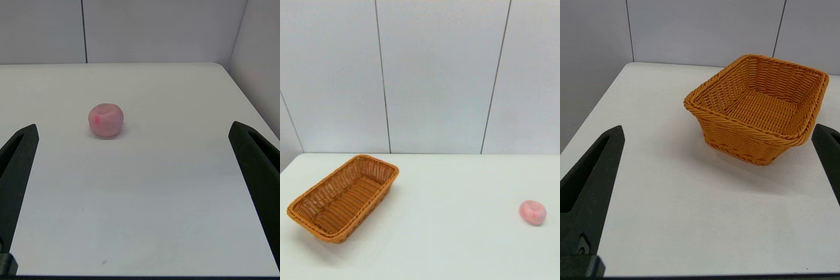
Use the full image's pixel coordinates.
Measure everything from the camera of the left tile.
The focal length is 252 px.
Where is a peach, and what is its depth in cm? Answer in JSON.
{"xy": [106, 119], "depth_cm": 40.2}
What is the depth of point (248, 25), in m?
0.586
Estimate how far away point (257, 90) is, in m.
0.549
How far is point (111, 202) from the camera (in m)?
0.329
